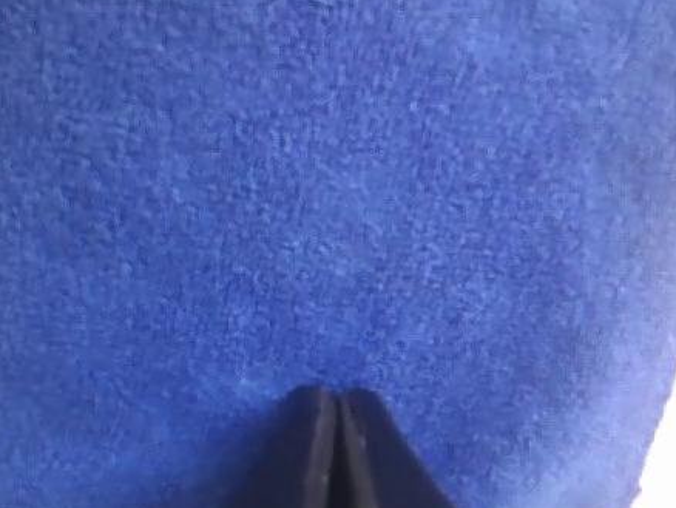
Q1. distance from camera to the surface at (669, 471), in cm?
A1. 15.1cm.

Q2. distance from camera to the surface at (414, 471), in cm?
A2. 9.1cm.

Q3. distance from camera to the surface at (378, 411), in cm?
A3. 10.7cm.

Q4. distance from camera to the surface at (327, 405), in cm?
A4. 11.0cm.

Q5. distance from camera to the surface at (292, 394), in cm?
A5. 11.6cm.

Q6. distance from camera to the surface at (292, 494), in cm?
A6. 8.5cm.

